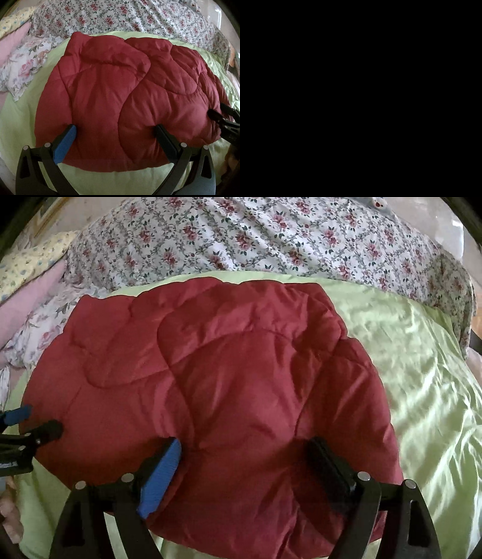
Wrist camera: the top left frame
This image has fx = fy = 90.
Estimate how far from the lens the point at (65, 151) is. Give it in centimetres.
7 centimetres or so.
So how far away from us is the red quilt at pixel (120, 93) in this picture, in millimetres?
Somewhere near 116 millimetres.
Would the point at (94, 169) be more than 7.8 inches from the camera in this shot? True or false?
False.
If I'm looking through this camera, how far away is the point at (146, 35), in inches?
It's about 15 inches away.
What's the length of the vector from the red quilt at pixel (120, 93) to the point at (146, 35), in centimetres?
Roughly 44 centimetres.
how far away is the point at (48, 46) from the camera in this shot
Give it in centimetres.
34 centimetres, roughly.
